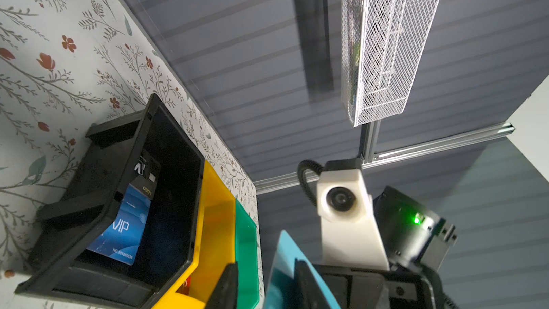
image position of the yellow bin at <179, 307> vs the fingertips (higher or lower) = lower
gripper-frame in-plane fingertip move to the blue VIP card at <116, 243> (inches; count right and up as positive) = [-5.9, -3.9]
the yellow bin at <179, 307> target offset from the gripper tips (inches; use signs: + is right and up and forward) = [-4.0, -7.8, +3.9]
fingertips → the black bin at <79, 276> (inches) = 6.5
